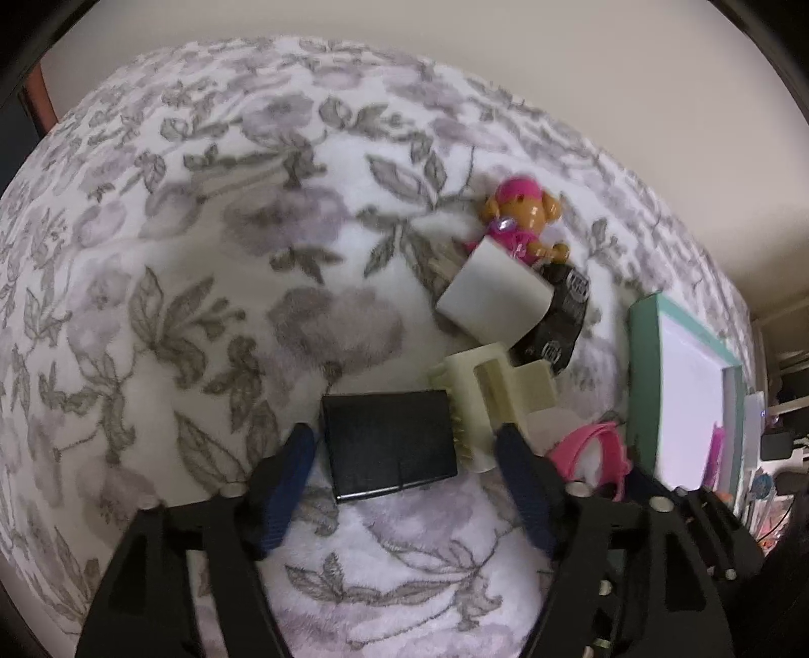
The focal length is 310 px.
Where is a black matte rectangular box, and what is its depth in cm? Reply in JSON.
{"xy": [386, 442], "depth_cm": 11.3}
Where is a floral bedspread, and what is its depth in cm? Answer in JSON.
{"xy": [220, 238], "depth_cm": 14.6}
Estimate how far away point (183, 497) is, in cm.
11.0
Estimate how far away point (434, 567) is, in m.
0.127
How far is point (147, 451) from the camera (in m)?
0.110
